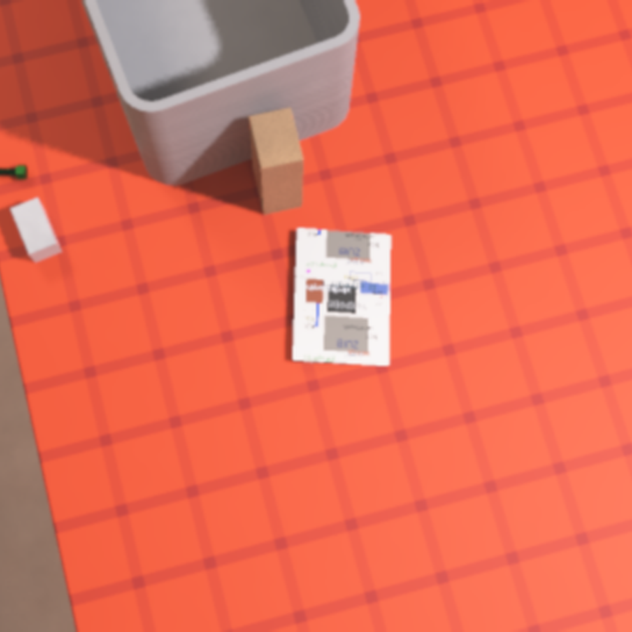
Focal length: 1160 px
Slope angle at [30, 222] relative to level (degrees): 0°
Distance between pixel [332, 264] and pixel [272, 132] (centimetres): 14 cm
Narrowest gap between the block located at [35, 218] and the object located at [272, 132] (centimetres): 17 cm
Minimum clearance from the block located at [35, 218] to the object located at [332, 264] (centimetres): 20 cm
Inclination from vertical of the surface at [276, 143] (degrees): 90°
